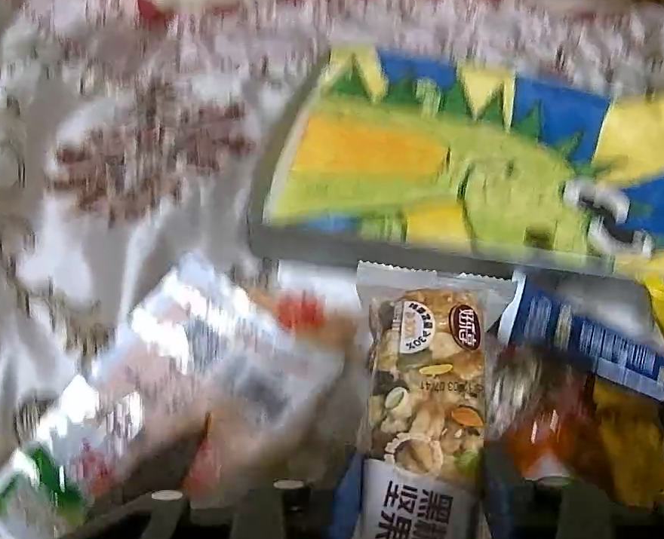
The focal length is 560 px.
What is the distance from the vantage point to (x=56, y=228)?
338 mm

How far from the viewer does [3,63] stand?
0.383 m

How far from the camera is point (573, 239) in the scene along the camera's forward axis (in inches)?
14.44

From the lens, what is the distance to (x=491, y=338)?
11.42 inches

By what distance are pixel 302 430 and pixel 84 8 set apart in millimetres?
397

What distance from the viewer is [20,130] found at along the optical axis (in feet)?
1.178

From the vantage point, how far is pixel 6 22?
380 millimetres

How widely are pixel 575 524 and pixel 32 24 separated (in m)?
0.508

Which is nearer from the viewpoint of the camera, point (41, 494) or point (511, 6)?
point (41, 494)

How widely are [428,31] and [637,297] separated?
345mm

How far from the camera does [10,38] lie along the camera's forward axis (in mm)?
391

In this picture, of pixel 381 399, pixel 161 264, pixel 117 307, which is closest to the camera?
pixel 381 399

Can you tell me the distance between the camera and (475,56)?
0.524 meters

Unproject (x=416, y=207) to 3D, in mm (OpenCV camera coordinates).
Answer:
(57, -43, 382)

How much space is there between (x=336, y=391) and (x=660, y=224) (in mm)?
298

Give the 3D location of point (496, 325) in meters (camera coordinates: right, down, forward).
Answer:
(0.089, 0.030, 0.295)

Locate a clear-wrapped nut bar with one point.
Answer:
(423, 405)

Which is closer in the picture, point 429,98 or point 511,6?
point 429,98
